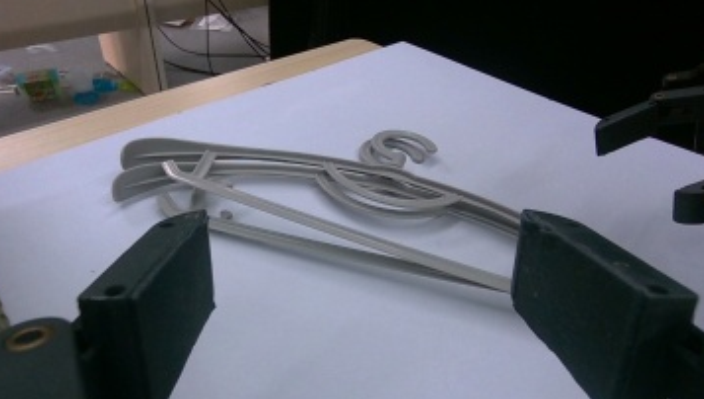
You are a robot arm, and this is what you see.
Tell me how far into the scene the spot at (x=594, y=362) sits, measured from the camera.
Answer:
The camera is 7.8cm from the spot at (x=594, y=362).
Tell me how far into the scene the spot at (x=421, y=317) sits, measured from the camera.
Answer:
The camera is 29.2cm from the spot at (x=421, y=317).
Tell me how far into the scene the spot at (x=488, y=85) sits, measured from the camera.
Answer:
The camera is 60.6cm from the spot at (x=488, y=85).
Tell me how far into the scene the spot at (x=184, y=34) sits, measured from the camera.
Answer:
The camera is 220.2cm from the spot at (x=184, y=34).
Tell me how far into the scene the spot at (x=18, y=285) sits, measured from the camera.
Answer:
The camera is 26.8cm from the spot at (x=18, y=285).
